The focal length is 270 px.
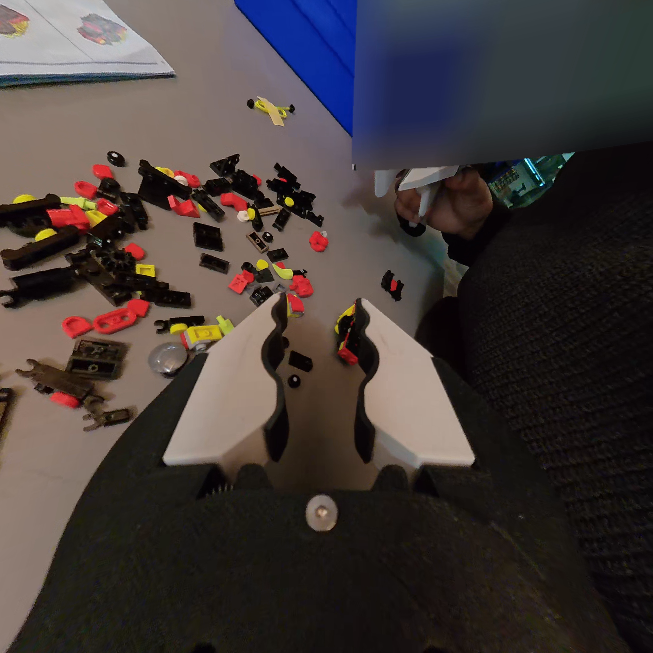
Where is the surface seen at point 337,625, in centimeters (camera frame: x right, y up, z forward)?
(0.2, -4.2, 3.8)

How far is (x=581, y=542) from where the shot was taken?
13.8 centimetres

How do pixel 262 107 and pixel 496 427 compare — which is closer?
pixel 496 427

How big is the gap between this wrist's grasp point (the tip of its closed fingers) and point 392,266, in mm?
191

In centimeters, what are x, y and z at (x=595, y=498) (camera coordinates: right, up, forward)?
(13.6, -8.7, 13.9)

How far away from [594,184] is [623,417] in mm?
179

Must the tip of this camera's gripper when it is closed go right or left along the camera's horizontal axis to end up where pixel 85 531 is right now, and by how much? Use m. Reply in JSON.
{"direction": "left", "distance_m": 0.045}

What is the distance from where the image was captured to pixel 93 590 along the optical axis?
0.042 metres

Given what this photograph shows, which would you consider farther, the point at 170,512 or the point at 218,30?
the point at 218,30

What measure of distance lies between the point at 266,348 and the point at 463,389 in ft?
0.213

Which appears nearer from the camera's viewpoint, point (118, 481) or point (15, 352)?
point (118, 481)

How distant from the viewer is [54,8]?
0.168 m

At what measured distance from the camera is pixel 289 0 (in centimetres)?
31.6

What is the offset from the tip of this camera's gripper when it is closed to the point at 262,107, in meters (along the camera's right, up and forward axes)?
(-0.064, 0.204, 0.120)

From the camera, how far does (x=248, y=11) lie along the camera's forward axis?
0.335m

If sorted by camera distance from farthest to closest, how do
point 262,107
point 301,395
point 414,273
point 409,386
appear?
point 414,273, point 262,107, point 301,395, point 409,386

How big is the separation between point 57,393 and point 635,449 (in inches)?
9.83

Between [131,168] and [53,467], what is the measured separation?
0.156m

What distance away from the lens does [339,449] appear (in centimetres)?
17.1

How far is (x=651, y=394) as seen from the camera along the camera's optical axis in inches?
5.32

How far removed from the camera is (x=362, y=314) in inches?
4.92

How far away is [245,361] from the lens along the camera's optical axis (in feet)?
0.299

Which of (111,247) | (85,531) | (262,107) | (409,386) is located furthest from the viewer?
(262,107)

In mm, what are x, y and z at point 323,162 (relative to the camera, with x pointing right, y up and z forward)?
(-3, 188, 314)

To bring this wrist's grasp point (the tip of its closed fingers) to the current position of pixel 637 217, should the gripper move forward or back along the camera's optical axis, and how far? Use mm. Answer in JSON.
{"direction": "forward", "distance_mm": 20}

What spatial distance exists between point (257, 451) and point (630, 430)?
0.182 meters

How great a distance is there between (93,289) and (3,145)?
0.077m
